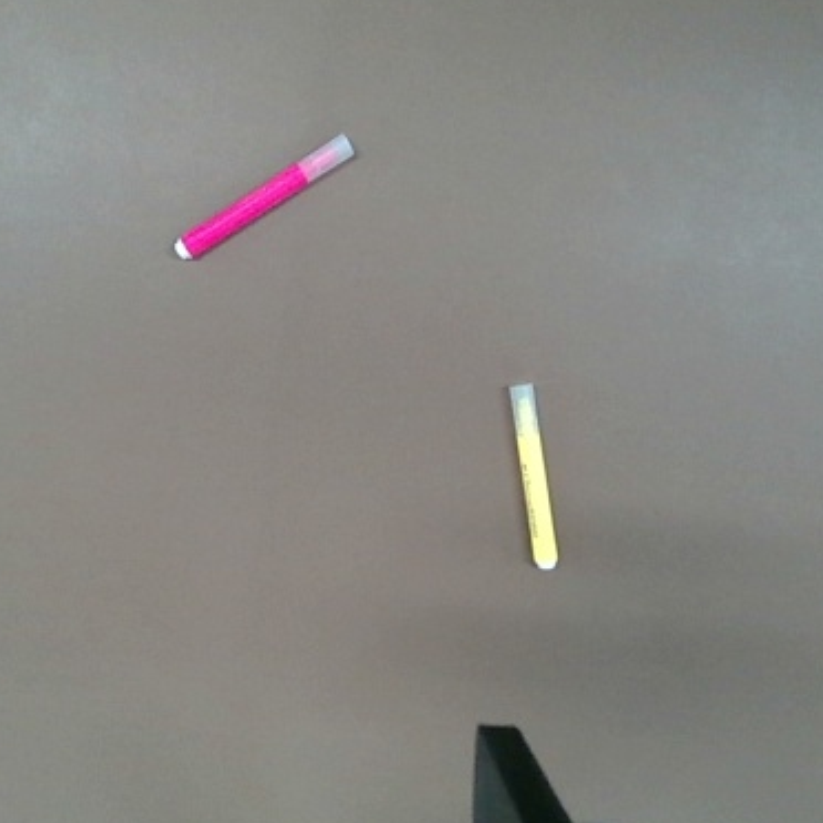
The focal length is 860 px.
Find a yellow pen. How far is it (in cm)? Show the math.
Location: (521, 394)
Opposite edges: (521, 386), (548, 570)
Apparent span = √((548 - 521)² + (570 - 386)²) = 186 px
Real span ≈ 13.3 cm
Distance = focal length · real span / apparent span = 860 · 13.3 / 186 = 61.5 cm
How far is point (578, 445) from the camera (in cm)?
59.5
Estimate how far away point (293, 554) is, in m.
0.61
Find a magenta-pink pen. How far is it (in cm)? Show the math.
Location: (335, 153)
Opposite edges: (177, 254), (350, 142)
Apparent span = √((350 - 177)² + (254 - 142)²) = 206 px
Real span ≈ 13.5 cm
Distance = focal length · real span / apparent span = 860 · 13.5 / 206 = 56.4 cm
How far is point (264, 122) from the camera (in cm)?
56.4
